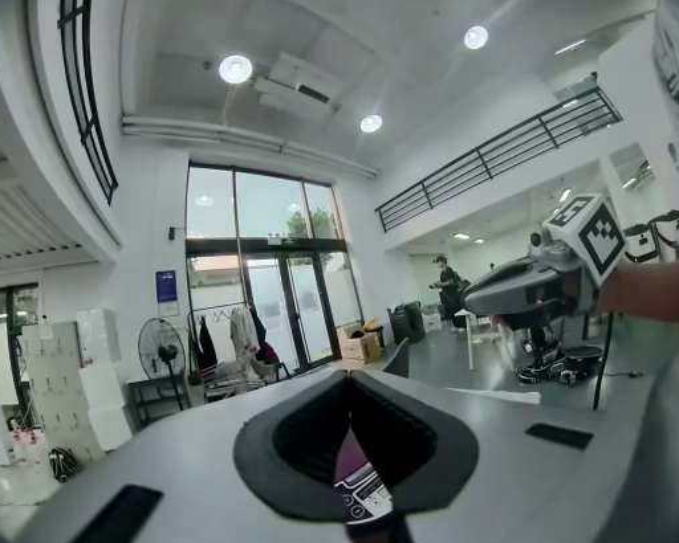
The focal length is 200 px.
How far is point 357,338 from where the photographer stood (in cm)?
380.1

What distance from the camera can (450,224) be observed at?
14.368ft

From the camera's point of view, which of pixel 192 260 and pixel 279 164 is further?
pixel 279 164

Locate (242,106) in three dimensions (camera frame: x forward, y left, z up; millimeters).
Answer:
(3313, 2079, 3489)

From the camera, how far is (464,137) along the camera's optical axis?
3687mm

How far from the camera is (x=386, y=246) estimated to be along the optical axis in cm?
561.7

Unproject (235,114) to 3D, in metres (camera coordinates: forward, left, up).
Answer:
(3.411, 2.258, 3.383)

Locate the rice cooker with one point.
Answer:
(361, 488)

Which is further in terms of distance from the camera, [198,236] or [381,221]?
[381,221]

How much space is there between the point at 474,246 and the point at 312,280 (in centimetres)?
562.5

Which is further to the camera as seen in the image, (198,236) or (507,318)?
(198,236)

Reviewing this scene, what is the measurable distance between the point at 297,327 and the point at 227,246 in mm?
2010

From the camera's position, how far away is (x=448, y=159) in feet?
13.301

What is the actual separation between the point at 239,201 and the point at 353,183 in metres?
3.285

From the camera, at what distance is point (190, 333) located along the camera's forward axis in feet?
8.006

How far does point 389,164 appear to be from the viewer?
17.654ft

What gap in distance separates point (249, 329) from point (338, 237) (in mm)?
3235

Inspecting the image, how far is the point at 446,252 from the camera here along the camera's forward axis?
6750mm
